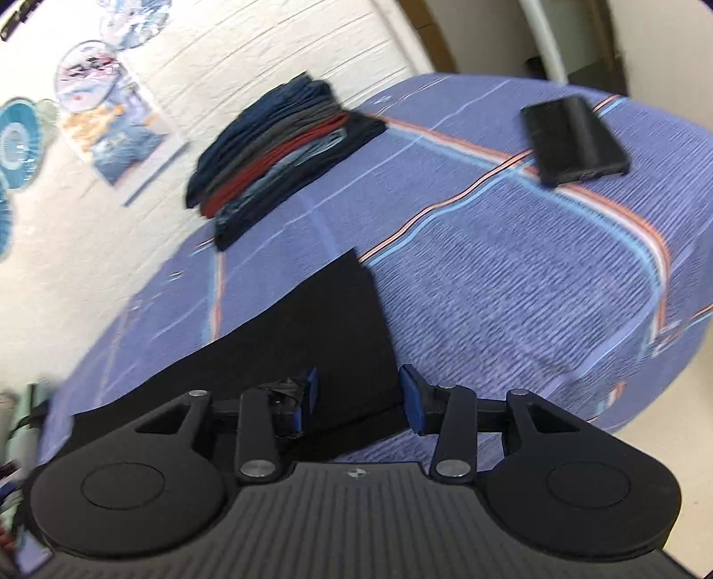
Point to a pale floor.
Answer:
[669, 445]

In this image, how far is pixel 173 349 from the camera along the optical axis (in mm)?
336

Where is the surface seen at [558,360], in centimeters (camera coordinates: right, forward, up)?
(9.0, 12.7, -3.1)

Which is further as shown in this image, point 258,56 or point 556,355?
point 258,56

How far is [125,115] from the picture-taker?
1.524ft

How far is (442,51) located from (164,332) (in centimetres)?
168.1

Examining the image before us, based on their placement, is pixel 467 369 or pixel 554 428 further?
pixel 467 369

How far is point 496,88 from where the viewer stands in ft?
1.08

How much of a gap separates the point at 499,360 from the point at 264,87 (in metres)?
0.64

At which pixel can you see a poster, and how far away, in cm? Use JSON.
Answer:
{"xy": [129, 133], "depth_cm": 48.8}

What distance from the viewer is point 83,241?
556 millimetres

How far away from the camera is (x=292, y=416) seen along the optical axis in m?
0.09

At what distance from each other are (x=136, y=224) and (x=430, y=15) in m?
1.56

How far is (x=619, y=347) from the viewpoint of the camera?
0.410 ft

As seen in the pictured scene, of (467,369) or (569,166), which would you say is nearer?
(467,369)

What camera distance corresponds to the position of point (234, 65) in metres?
0.49

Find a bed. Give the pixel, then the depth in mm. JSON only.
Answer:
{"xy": [512, 285], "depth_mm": 157}

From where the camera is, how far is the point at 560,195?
0.18 metres

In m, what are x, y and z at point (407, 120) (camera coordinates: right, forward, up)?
(0.065, 0.395, 0.228)

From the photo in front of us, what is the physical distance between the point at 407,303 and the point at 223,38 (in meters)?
0.63
